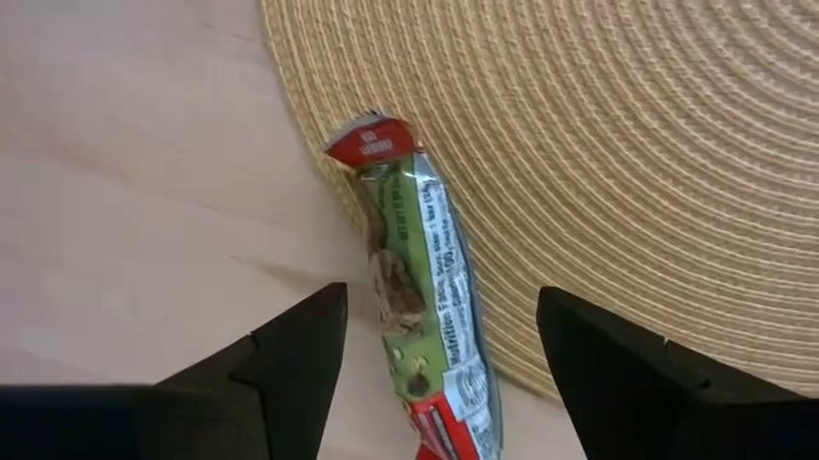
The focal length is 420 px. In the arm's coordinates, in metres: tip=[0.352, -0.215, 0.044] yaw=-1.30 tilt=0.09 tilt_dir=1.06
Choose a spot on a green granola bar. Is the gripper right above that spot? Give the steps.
Green granola bar: at (422, 307)
Going straight down, the gripper lands at: (450, 287)
Gap right in the image ≈ -0.008 m
Gap up in the image ≈ -0.006 m
Image right, in the arm's axes = (cos(yaw), sin(yaw)) = (cos(-1.30), sin(-1.30)) = (0.267, -0.964)
Image up, in the arm's axes = (-sin(yaw), cos(yaw)) = (0.964, 0.267)
Move = gap right × image right + gap up × image up = -0.008 × (0.267, -0.964) + (-0.006) × (0.964, 0.267) = (-0.008, 0.006) m
New position = tip + move = (0.352, -0.215) + (-0.008, 0.006) = (0.344, -0.209) m
Length of the move = √((-0.008)² + 0.006²) = 0.010 m
Lined up (within 0.02 m)? 0.010 < 0.02, so yes
